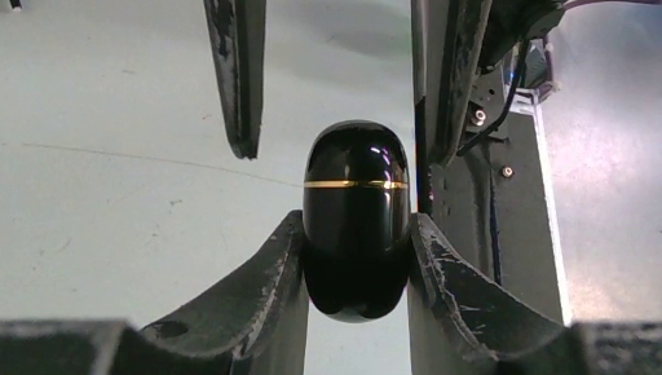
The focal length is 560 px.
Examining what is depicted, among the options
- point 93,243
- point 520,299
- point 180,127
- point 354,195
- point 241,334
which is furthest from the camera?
point 520,299

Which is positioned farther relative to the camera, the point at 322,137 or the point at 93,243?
the point at 93,243

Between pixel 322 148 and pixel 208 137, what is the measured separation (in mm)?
307

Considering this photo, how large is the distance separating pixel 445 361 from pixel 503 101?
0.475 meters

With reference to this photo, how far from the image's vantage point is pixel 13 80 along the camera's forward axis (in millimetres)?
378

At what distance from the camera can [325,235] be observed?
111 millimetres

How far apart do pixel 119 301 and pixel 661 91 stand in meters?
0.612

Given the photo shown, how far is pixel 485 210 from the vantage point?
46.6cm

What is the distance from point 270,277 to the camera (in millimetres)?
101

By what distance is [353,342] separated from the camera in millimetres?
388

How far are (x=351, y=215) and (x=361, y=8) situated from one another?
439mm

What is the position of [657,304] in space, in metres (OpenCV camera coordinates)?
(0.297, 0.107, 0.492)

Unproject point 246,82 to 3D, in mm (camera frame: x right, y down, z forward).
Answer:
(-18, -23, 122)

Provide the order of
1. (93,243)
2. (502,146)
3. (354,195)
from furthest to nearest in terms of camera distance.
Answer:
(502,146)
(93,243)
(354,195)

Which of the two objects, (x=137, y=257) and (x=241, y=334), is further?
(x=137, y=257)

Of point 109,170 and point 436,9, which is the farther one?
point 109,170

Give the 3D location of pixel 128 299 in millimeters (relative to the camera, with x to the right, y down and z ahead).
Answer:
(-123, 68, 352)

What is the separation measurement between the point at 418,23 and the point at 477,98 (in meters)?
0.097

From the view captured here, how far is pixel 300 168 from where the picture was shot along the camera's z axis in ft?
1.397

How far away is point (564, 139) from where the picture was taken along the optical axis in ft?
1.748

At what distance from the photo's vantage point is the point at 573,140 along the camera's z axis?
1.764 ft

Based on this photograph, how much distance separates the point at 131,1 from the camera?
431 millimetres

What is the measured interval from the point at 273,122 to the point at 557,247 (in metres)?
0.267
